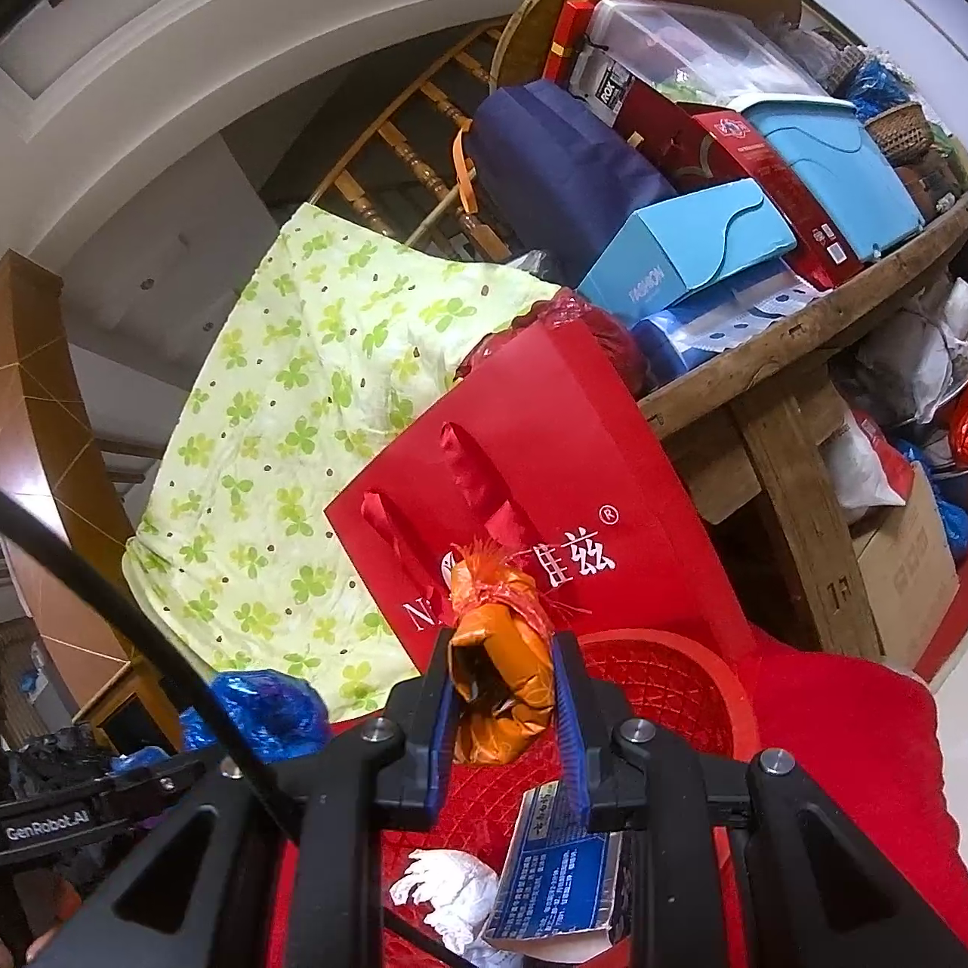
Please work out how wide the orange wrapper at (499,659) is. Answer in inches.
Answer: 1.0 in.
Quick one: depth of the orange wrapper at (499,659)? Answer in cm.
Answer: 10.7 cm.
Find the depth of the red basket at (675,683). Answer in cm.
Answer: 24.5 cm.
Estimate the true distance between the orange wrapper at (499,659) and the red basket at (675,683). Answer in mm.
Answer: 183 mm.
